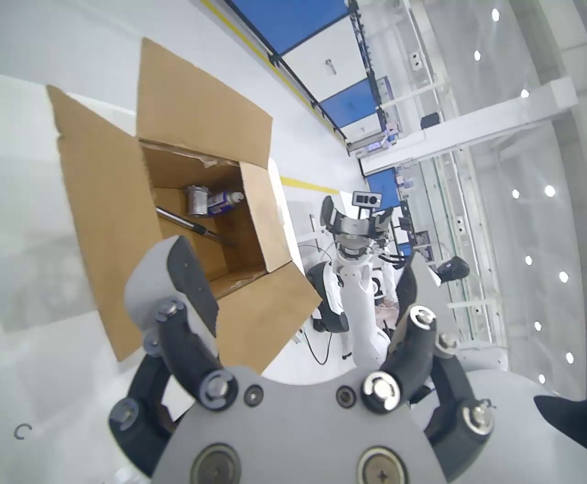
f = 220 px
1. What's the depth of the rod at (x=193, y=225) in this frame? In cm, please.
Estimated at 47.4 cm.
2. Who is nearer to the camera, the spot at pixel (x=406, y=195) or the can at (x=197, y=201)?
The closer one is the can at (x=197, y=201).
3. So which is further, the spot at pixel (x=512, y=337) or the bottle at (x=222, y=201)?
I think the spot at pixel (x=512, y=337).
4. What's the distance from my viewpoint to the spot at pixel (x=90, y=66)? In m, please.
Looks like 0.880 m.
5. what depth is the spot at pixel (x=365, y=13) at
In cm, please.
The depth is 475.0 cm.
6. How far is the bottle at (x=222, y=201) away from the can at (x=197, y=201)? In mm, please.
Straight line: 53 mm.
